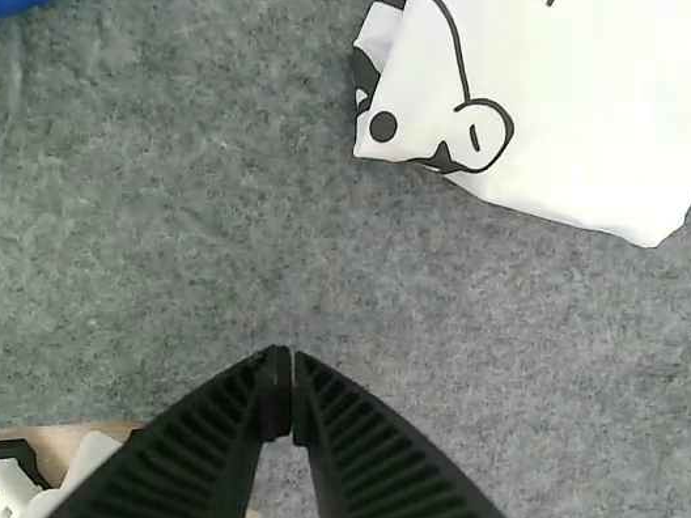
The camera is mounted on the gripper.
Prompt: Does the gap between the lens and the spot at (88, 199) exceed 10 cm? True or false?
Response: True

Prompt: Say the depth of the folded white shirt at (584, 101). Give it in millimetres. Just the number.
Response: 222

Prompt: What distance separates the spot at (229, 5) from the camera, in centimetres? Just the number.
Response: 22.0

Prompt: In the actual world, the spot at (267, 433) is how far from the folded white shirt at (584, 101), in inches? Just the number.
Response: 6.8

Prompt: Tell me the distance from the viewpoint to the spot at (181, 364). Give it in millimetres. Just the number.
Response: 239

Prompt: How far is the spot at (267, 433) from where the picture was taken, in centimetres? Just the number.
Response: 12.4

